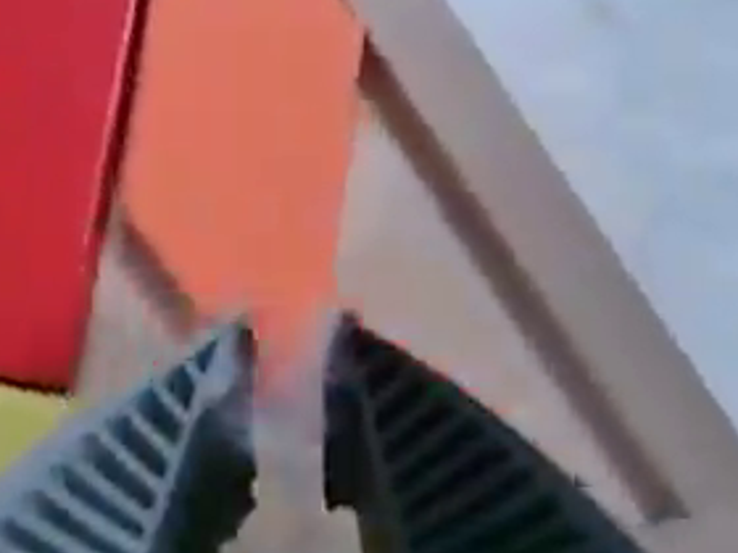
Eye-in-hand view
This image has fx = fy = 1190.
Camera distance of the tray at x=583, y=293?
14.1 centimeters.
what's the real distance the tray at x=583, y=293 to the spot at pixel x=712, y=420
2.1 centimeters.
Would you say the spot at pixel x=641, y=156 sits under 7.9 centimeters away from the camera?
No.
